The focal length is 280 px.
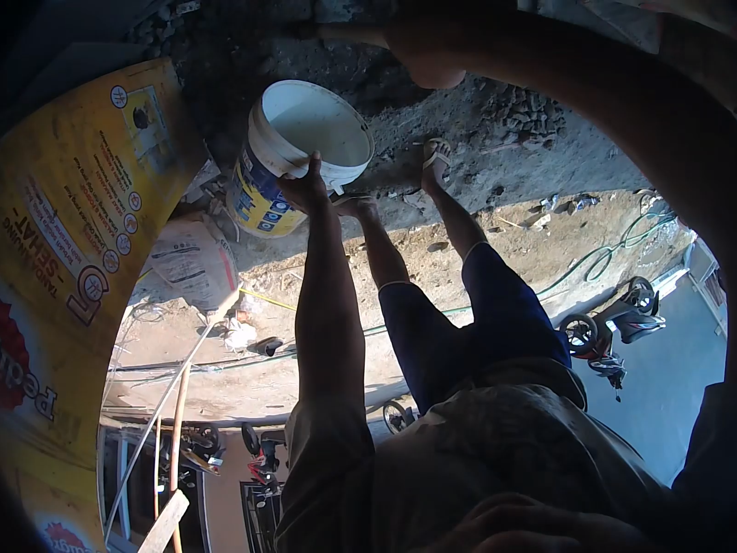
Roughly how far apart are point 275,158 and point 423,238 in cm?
105.6

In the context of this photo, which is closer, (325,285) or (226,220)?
(325,285)

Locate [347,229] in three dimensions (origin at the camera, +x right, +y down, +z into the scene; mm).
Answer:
(-91, -203, 1231)

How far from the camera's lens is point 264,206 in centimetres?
66.1

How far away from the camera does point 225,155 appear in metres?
0.799

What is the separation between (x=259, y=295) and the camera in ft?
5.079

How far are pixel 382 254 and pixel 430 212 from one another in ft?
1.416

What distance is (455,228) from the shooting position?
2.847ft

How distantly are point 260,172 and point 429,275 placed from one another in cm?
128.9

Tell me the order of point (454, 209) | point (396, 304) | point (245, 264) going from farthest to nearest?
point (245, 264) > point (454, 209) > point (396, 304)

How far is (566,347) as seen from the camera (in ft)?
1.635

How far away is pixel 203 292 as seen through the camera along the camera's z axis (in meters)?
1.106

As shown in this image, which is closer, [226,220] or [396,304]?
[396,304]

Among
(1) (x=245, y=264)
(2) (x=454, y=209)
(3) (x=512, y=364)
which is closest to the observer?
(3) (x=512, y=364)

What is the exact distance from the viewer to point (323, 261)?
1.328ft

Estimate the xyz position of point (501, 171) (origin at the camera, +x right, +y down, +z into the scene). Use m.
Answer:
(0.548, -0.438, 1.029)

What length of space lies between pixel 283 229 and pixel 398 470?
0.698 metres

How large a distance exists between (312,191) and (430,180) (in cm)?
60.7

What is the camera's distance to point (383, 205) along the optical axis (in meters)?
1.116

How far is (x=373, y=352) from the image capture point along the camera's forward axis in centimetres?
242.9

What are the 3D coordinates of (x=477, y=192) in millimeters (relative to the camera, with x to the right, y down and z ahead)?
(472, -367, 1127)

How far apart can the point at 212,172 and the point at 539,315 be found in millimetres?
1069

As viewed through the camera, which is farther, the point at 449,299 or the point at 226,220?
the point at 449,299
